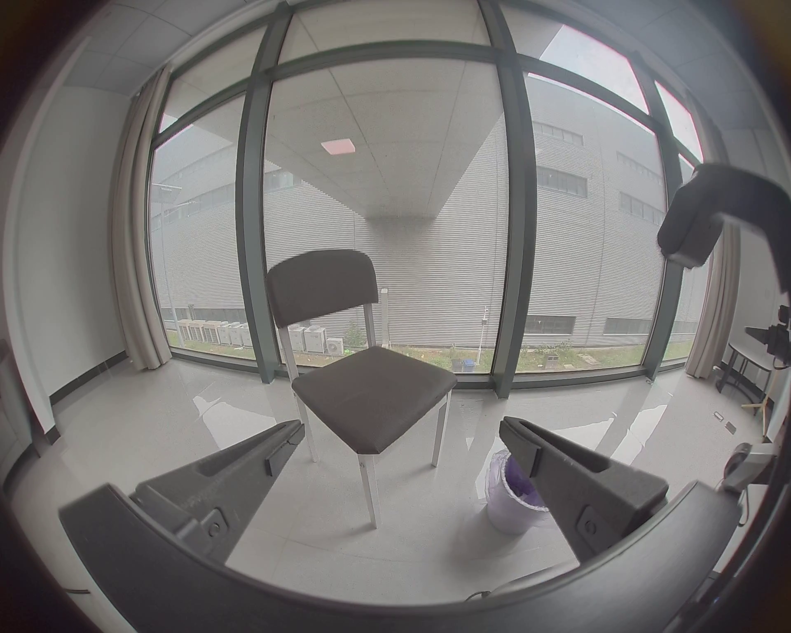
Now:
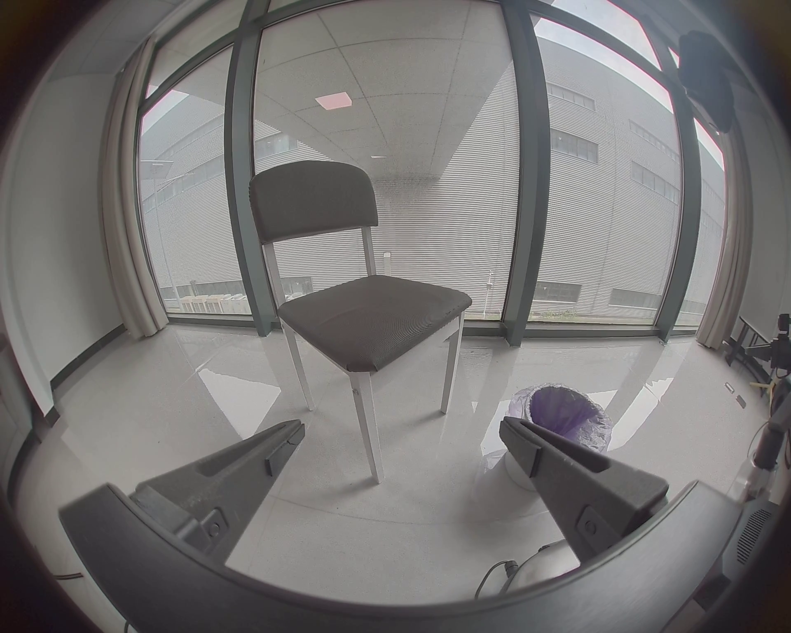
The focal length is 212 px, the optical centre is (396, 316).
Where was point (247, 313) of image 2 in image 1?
[250, 356]
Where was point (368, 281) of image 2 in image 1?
[369, 354]
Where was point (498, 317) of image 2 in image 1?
[489, 367]
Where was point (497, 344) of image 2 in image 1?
[486, 397]
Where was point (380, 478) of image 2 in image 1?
[378, 524]
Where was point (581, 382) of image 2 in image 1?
[565, 431]
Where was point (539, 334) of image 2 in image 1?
[526, 385]
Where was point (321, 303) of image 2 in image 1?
[330, 382]
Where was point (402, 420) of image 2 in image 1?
[397, 472]
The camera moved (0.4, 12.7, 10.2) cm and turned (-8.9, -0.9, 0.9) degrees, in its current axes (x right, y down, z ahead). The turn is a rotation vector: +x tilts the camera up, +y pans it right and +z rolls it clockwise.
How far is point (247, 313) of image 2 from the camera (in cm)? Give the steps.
Same point in image 1: (250, 356)
Lens distortion: too large to triangulate
Estimated depth ≈ 126.1 cm
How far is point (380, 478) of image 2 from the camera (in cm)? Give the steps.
Same point in image 1: (378, 524)
Lens distortion: too large to triangulate
Estimated depth ≈ 47.8 cm
